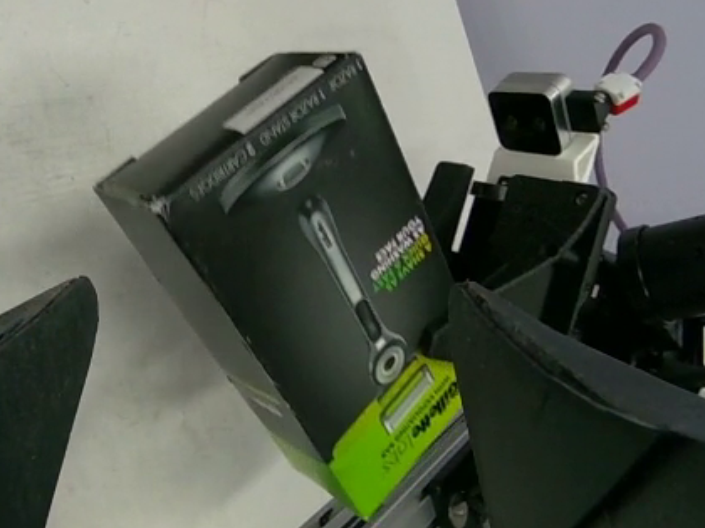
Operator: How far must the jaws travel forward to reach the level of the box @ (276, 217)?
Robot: 6.6 centimetres
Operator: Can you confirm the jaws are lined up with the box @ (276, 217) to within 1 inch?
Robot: no
